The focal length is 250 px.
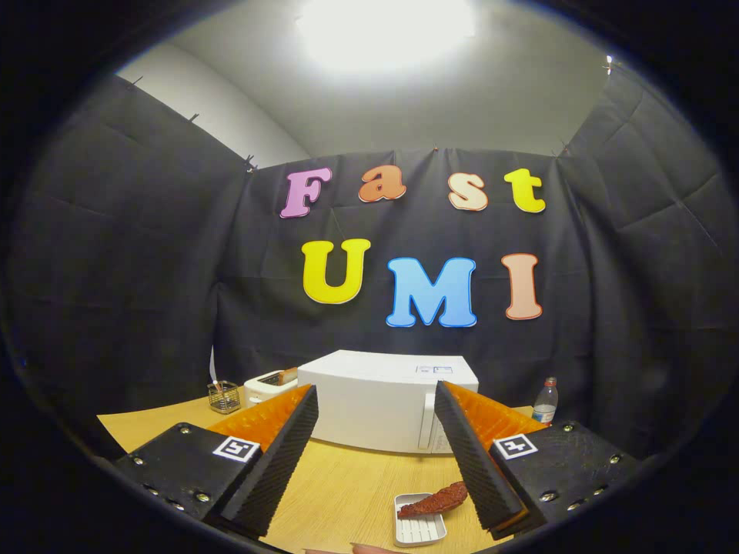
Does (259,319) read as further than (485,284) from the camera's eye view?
Yes

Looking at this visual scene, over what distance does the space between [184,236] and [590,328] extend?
1.80 meters

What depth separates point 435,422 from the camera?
413 mm

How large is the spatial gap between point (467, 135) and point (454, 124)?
0.23 meters

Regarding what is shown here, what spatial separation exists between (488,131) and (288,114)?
232.1cm

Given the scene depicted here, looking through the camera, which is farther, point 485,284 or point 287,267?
point 287,267

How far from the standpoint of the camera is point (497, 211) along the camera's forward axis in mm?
971

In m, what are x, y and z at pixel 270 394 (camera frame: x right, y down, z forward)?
(-0.239, 0.317, 0.507)

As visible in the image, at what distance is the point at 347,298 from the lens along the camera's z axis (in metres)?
0.99

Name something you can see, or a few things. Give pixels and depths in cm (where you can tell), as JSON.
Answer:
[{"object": "clear plastic water bottle", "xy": [546, 402]}, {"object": "pale vertical handle", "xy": [426, 423], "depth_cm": 40.9}, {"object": "white toaster", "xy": [266, 385], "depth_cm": 54.6}, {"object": "small white ribbed rectangular tray", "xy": [419, 528]}, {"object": "small dark wire-mesh basket", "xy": [224, 398]}, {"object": "white box-shaped microwave", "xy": [383, 400], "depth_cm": 44.9}]

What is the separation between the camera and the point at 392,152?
119.7 centimetres

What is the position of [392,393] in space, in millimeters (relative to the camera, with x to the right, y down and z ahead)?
(43, 263, 447)

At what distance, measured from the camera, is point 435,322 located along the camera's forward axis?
89.2 cm

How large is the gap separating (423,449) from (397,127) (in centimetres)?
317.5

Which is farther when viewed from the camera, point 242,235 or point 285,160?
point 285,160

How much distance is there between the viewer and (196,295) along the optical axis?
3.196 ft

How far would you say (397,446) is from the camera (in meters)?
0.43

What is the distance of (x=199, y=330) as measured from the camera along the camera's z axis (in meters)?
0.96
